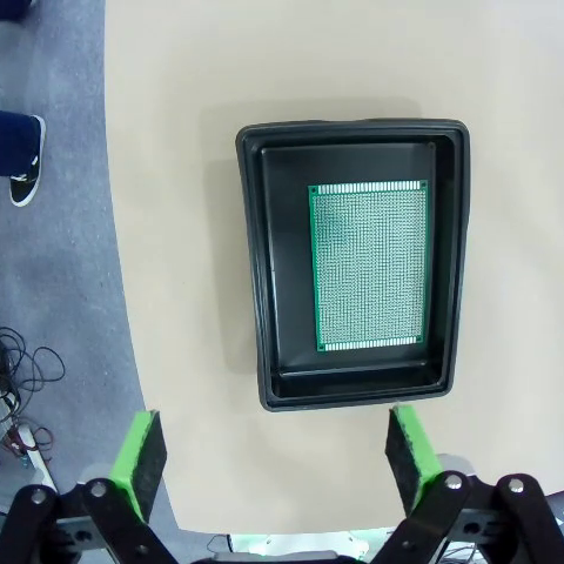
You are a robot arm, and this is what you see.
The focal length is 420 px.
width across the BCB (centimetres)	8.1
the tray camera distance (centimetres)	24.9
